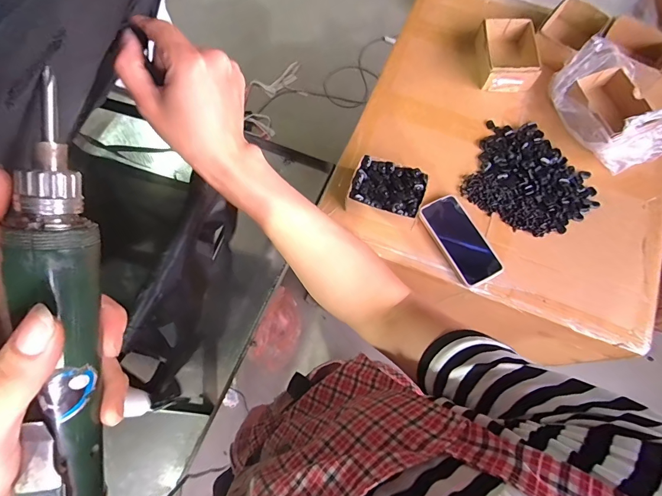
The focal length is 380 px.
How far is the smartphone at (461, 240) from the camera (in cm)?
65.8
